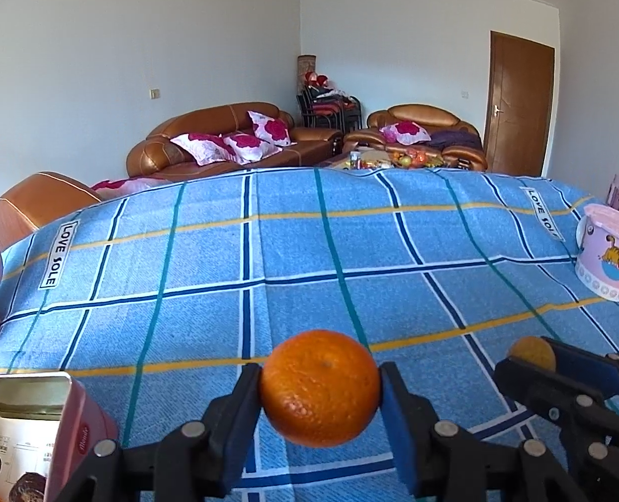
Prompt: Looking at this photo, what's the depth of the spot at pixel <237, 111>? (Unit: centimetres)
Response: ~277.9 cm

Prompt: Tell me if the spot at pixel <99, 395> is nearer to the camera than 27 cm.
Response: Yes

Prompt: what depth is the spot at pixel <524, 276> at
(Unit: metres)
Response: ~0.249 m

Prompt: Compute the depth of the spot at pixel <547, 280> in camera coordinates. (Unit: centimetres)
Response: ~24.7 cm

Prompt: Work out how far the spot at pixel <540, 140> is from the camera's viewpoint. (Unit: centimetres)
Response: ~304.5 cm

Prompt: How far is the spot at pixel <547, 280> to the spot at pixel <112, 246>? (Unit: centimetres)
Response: ~45.6 cm

